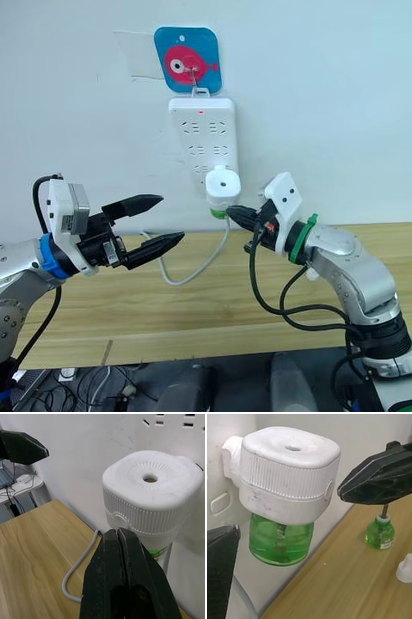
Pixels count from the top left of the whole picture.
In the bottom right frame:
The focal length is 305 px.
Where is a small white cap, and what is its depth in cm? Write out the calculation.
Pixel: (406, 567)
Opposite edges: (406, 555), (406, 583)
Span in the image = 583 - 555 = 28 px
True span ≈ 4.0 cm
Depth = focal length × true span / span in the image = 305 × 4.0 / 28 = 43.6 cm
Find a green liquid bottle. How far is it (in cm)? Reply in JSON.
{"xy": [279, 543], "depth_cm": 18.7}
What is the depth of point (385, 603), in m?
0.408
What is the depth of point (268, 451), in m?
0.161
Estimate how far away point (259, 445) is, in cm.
16.7
